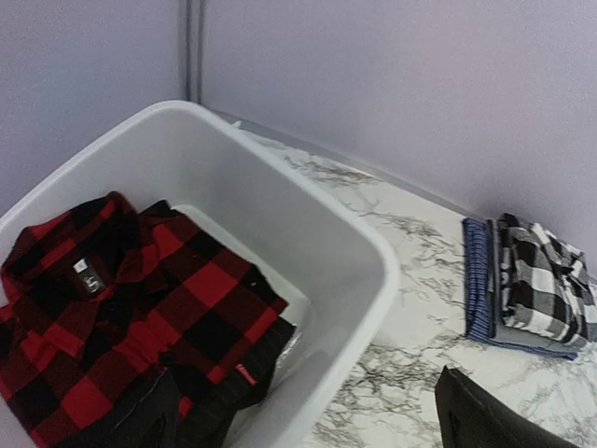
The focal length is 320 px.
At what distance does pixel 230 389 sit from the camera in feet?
0.78

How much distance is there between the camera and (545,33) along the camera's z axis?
261 millimetres

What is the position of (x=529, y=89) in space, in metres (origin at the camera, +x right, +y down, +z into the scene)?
(0.313, -0.196, 0.330)

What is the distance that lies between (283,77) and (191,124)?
0.739 feet

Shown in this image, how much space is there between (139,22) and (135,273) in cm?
30.6

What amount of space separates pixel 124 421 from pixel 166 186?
0.32 m

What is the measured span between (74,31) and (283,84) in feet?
1.03

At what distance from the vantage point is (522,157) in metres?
0.42

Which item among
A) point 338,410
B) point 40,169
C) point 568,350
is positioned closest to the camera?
point 40,169

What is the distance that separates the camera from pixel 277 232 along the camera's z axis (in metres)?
0.32

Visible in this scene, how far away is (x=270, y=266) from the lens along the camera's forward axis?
0.39 metres

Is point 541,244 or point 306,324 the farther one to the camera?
point 541,244

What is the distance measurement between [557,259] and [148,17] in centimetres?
70.4

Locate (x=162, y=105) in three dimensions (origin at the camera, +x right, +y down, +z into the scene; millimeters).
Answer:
(-139, -123, 271)

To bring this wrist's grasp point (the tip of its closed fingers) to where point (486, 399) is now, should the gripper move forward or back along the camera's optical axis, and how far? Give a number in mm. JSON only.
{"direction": "back", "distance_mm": 26}

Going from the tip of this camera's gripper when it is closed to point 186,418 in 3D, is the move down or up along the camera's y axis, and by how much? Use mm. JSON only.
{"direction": "down", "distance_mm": 93}

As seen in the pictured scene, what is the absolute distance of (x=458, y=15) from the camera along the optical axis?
0.29 m

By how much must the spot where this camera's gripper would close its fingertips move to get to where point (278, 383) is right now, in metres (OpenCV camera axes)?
(-0.027, 0.101, 0.199)

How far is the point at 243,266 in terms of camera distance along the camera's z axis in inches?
12.15

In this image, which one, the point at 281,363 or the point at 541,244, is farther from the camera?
the point at 541,244

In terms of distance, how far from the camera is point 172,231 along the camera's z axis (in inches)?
12.59

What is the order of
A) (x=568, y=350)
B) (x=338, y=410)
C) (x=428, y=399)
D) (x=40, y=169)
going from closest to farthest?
(x=40, y=169)
(x=338, y=410)
(x=428, y=399)
(x=568, y=350)

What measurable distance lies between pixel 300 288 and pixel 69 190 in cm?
26.9

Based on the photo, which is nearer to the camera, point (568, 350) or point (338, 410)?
point (338, 410)

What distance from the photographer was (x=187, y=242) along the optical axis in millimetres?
315

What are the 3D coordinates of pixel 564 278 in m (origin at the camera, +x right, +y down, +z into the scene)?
(0.434, 0.080, 0.397)

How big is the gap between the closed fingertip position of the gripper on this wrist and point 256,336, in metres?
0.18
